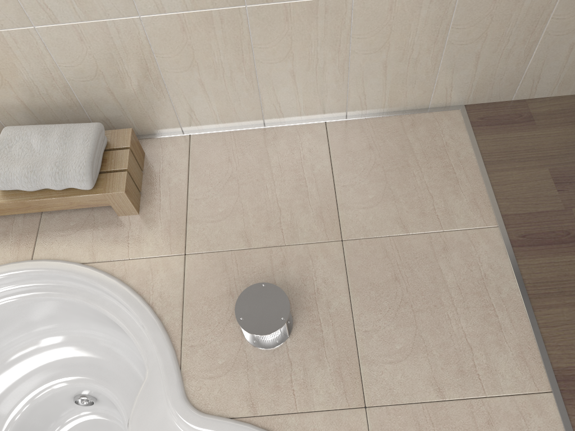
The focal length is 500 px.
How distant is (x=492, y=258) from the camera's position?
1509 millimetres

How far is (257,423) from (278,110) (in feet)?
3.39

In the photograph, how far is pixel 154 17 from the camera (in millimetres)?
1414

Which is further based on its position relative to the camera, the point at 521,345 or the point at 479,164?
the point at 479,164

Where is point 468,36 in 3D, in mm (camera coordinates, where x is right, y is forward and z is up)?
(563, 1549, 558)

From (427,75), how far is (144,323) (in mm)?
1210

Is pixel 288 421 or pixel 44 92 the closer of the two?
pixel 288 421

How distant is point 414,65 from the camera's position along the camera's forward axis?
1640 mm

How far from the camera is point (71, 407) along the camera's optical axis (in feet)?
6.31

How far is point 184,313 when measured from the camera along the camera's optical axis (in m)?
1.48

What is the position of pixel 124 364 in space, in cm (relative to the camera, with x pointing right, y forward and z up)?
(-59, 180, -54)

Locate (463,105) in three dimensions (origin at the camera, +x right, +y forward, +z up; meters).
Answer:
(0.64, 1.81, 0.40)

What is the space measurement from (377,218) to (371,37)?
1.84 feet

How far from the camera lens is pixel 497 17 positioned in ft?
4.91

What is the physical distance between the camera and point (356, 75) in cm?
166

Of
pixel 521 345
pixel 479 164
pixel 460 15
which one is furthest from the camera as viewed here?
pixel 479 164

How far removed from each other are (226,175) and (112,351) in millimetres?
772

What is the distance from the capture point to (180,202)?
168 centimetres

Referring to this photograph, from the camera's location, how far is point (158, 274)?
1551mm

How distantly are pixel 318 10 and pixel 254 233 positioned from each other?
2.28ft

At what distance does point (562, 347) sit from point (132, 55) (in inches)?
59.2

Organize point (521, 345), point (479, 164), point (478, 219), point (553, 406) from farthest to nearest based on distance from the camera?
1. point (479, 164)
2. point (478, 219)
3. point (521, 345)
4. point (553, 406)

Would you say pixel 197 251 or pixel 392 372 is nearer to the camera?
pixel 392 372
